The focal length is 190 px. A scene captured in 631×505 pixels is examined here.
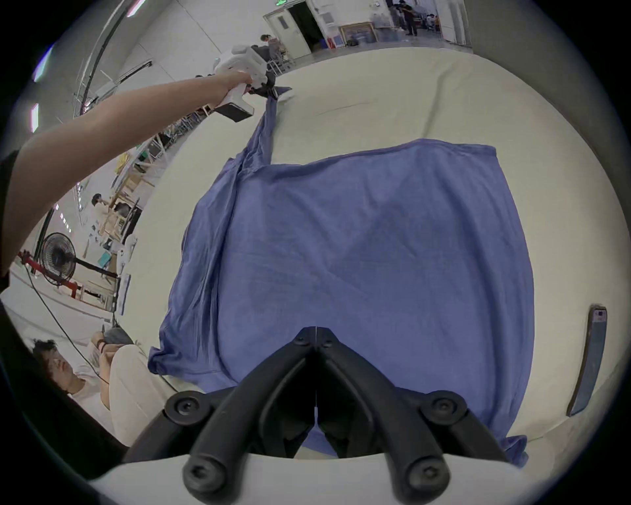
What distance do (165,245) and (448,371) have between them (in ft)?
2.01

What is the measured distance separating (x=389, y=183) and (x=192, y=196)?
495mm

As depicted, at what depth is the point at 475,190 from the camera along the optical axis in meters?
0.16

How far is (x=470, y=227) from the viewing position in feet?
0.50

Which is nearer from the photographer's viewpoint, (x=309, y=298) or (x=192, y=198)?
(x=309, y=298)

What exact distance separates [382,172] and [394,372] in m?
0.23

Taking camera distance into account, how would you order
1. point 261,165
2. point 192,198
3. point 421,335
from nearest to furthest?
point 421,335
point 261,165
point 192,198

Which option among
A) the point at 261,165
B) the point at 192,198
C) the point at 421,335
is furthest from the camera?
the point at 192,198

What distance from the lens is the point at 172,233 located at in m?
0.40

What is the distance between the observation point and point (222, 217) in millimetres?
303

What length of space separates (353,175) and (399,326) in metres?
0.20

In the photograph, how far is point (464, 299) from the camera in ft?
0.44

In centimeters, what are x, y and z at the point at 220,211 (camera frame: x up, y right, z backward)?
(7.5, -17.5, -31.2)

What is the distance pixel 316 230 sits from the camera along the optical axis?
8.83 inches

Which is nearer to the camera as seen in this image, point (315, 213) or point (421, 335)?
point (421, 335)

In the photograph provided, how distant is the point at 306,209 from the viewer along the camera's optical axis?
0.24m

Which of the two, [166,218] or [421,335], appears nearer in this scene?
[421,335]

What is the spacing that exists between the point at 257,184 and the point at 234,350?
10.56 inches

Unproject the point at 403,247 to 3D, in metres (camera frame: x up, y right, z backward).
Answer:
(0.005, 0.090, -0.177)

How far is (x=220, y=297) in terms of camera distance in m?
0.24

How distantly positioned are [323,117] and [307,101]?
15.6 cm

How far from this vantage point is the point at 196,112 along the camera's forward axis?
148.28 inches

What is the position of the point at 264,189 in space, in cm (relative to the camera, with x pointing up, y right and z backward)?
(10.5, -8.5, -29.5)
